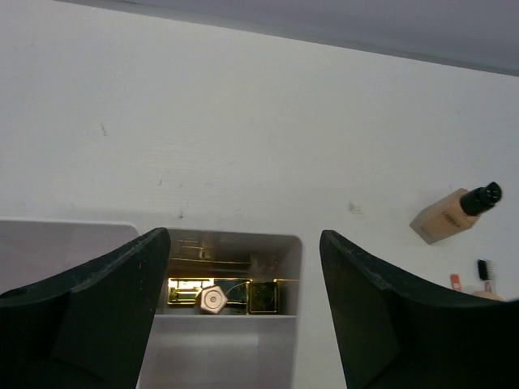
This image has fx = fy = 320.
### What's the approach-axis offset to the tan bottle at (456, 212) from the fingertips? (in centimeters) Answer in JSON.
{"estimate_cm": 10.2}

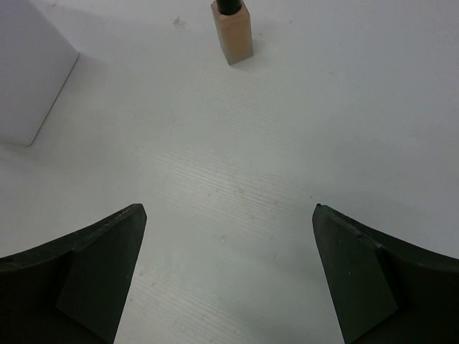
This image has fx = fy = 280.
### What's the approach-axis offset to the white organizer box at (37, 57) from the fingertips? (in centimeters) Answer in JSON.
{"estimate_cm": 21.5}

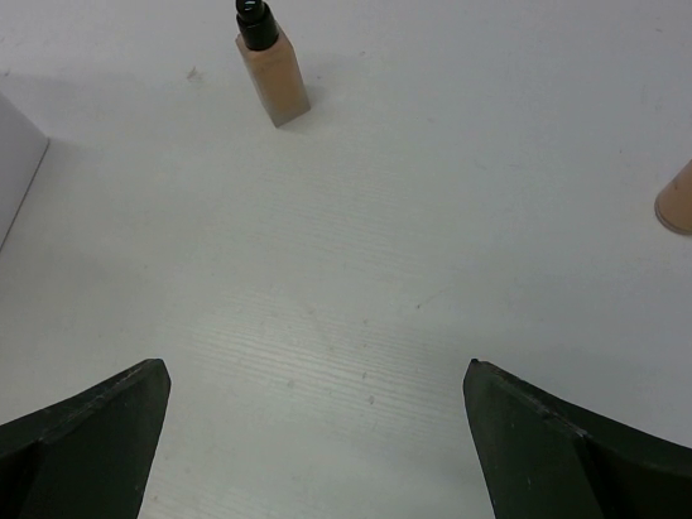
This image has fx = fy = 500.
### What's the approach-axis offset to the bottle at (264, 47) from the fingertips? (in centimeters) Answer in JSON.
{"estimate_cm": 24.9}

